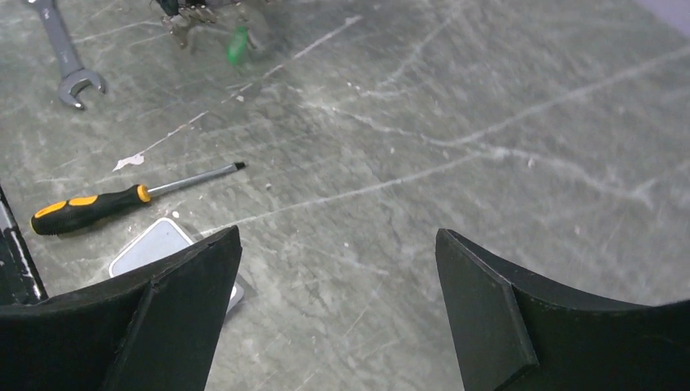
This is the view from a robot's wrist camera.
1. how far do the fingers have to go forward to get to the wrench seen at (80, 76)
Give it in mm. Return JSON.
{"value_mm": 275}
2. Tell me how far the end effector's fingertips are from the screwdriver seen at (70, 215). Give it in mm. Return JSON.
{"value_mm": 308}
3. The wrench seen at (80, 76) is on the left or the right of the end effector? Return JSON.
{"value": "left"}
